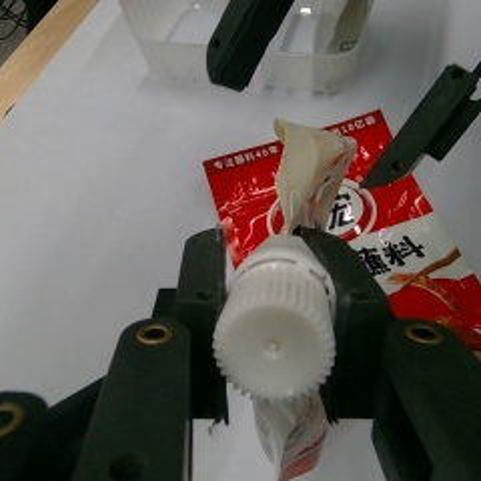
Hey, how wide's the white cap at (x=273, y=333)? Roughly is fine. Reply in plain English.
To grasp the white cap at (x=273, y=333), the gripper must open about 2 cm.
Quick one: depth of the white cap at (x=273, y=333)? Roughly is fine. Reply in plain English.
The white cap at (x=273, y=333) lies at roughly 7 cm from the camera.
